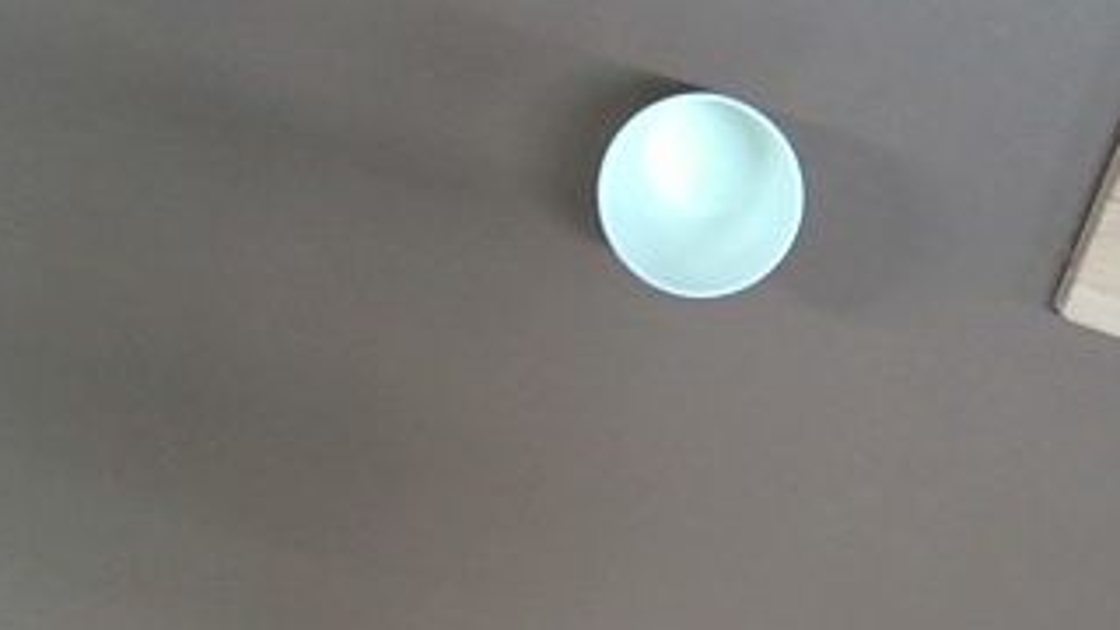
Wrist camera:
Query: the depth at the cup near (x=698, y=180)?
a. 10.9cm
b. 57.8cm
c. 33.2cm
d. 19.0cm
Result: b
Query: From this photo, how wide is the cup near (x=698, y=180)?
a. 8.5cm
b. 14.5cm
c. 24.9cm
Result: a
